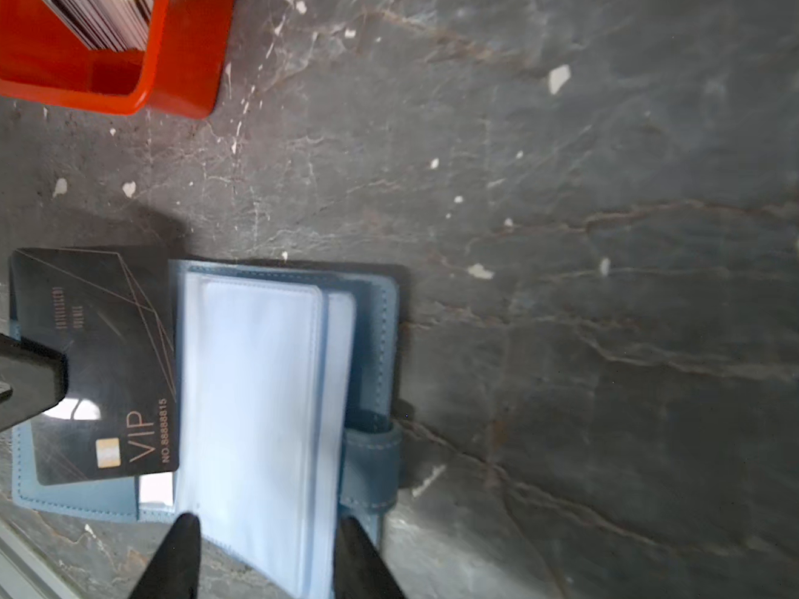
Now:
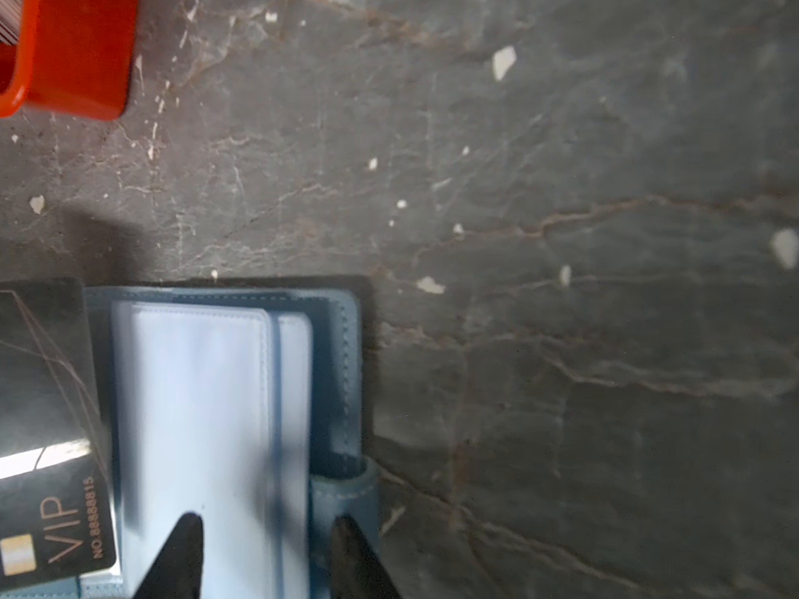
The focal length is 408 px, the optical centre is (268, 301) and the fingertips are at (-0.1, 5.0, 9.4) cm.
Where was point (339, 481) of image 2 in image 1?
[369, 434]
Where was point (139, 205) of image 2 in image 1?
[220, 193]
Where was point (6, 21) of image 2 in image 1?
[122, 35]
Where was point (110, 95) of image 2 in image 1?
[201, 97]
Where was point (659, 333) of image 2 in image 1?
[689, 320]
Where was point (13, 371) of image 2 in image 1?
[114, 314]
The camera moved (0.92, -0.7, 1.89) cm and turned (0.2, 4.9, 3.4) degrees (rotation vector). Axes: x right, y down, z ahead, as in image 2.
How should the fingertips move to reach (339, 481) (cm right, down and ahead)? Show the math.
Same point in image 1: (369, 434)
Lens distortion: small
With the camera's turn undone = (369, 434) rotated by (-0.2, -4.9, -3.4) degrees = (340, 428)
Disparity in y = 428 - 481 = -53 px
Pixels from centre = 428 - 301 = 127 px
Depth = (focal length * move down - pixels from centre * move ahead) / disparity = (408 * (-0.7) - 127 * 1.89) / (-53) = (-285.6 - 240.03) / (-53) = -525.63 / (-53) = 9.9 cm
Right of the camera: about 1.7 cm
Down from the camera: about 4.1 cm
From the fingertips = (right, down, depth) - fingertips = (1.7, 4.1, 9.9) - (-0.1, 5.0, 9.4) = (1.8, -0.9, 0.5) cm
Between the fingers? maybe
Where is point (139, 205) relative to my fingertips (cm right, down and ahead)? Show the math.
Same point in image 1: (220, 193)
Lens distortion: small
With the camera's turn undone = (220, 193) rotated by (-0.2, -4.9, -3.4) degrees = (178, 197)
Disparity in x = 178 - 139 = 39 px
Pixels from centre = 178 - 268 = -90 px
Depth = (focal length * move right - pixels from centre * move ahead) / disparity = (408 * 0.92 - (-90) * 1.89) / 39 = (375.36 - (-170.1)) / 39 = 545.46 / 39 = 14.0 cm
Right of the camera: about -4.4 cm
Down from the camera: about -3.1 cm
From the fingertips = (right, down, depth) - fingertips = (-4.4, -3.1, 14.0) - (-0.1, 5.0, 9.4) = (-4.3, -8.1, 4.6) cm
Between the fingers? no
